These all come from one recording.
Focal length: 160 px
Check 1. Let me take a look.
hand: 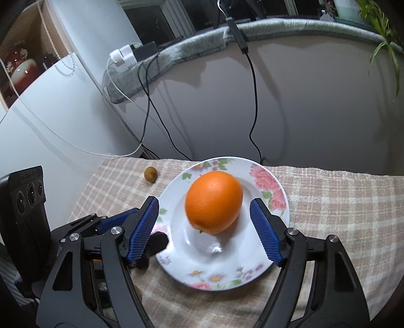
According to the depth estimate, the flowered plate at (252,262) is 0.13 m from the camera.
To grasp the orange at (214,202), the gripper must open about 0.06 m.
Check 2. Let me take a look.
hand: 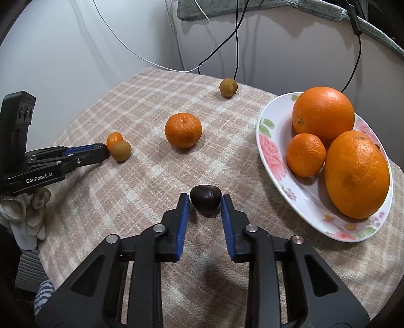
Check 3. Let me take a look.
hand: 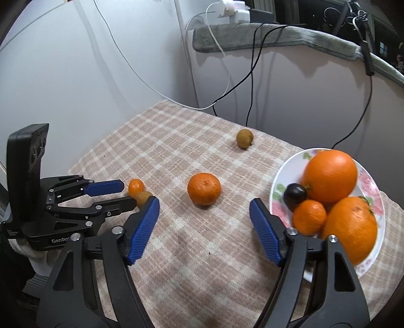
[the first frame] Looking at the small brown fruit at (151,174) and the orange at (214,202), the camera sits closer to the orange.
